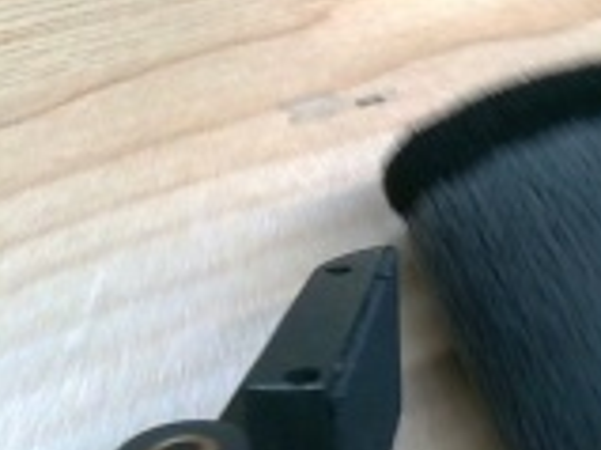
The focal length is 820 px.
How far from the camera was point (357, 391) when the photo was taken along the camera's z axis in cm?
7.5

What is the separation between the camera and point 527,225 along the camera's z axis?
3.93 inches

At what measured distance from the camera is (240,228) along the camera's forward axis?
0.128 meters

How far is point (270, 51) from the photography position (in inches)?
5.84

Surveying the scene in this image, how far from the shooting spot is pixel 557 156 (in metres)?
0.109

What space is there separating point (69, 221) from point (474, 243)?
0.195 ft

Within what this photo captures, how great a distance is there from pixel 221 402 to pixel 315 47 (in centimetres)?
6.8

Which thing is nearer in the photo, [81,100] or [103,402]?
[103,402]

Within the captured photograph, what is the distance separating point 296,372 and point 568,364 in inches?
1.46

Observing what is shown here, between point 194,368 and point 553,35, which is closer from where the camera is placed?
point 194,368

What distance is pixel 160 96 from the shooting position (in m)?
0.141

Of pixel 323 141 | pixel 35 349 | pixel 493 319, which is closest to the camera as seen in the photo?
pixel 493 319

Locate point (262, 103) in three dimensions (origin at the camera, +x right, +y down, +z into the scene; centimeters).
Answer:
(-0.5, -2.0, 14.2)

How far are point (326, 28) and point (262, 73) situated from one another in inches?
0.65

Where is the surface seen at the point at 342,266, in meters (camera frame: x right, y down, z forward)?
(0.005, 0.005, 0.094)

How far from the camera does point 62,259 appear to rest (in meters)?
0.123

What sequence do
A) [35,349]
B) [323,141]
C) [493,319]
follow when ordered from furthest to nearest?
1. [323,141]
2. [35,349]
3. [493,319]

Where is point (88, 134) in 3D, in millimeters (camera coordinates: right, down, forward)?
(-31, -14, 136)

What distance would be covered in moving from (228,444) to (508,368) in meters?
0.039

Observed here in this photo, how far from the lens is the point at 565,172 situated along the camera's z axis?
0.107m

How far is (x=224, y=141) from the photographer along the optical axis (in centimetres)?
13.6
